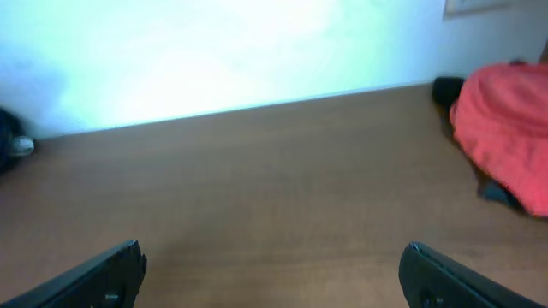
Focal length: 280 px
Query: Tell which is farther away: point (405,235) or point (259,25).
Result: point (259,25)
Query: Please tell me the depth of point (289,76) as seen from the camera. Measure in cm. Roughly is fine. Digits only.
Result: 61
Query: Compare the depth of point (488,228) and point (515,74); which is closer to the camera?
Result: point (488,228)
